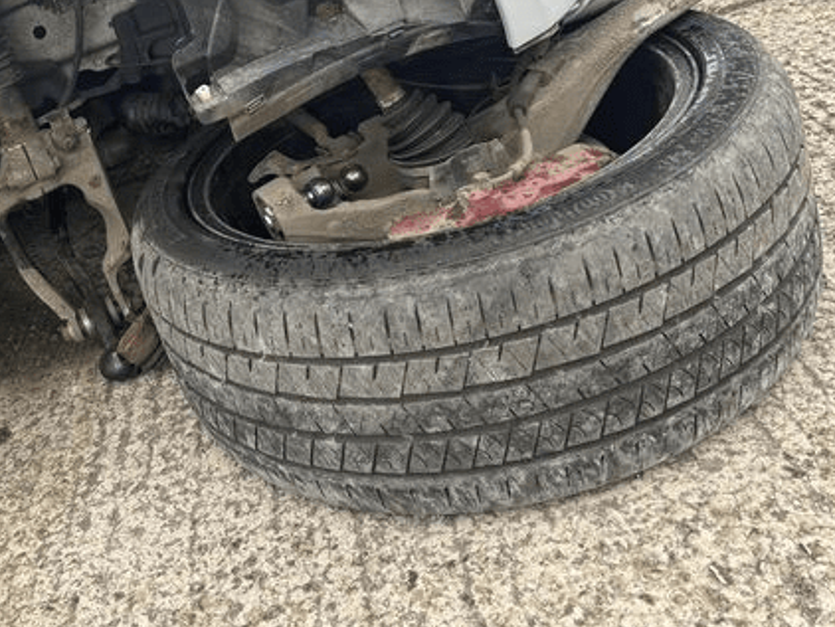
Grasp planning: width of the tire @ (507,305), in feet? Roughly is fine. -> I'd put it at 1 foot.
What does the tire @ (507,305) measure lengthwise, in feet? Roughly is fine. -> I'd put the tire @ (507,305) at 2 feet.
